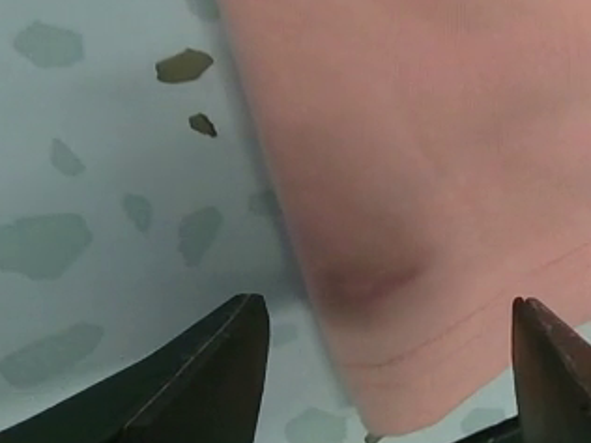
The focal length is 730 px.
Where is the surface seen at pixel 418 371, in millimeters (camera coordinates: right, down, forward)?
(33, 40, 194)

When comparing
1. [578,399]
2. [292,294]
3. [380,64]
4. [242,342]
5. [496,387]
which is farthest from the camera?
[496,387]

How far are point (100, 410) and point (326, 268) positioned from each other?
0.273ft

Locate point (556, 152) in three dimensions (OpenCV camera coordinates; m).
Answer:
(0.065, -0.017, 0.173)

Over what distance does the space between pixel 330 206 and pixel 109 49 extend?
0.056 meters

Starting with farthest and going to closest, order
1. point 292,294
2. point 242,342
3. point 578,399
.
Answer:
point 292,294
point 242,342
point 578,399

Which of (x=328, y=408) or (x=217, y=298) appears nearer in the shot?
(x=217, y=298)

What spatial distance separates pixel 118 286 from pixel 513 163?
93 mm

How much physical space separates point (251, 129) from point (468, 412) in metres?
0.110

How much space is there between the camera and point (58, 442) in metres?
0.083

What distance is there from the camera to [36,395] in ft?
0.548

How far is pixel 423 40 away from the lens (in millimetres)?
150

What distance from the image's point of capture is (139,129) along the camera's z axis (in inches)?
5.70

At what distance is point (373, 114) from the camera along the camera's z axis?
15.6 cm

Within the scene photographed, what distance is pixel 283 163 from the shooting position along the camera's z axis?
0.156m

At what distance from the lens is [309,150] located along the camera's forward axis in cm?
15.6

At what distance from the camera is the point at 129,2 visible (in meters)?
0.133

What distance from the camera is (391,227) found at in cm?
17.1

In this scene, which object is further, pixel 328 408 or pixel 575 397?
pixel 328 408

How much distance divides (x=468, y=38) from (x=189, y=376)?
0.093 m

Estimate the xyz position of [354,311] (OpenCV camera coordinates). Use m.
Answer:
(0.015, 0.022, 0.178)

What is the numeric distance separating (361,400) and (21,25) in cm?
11.9
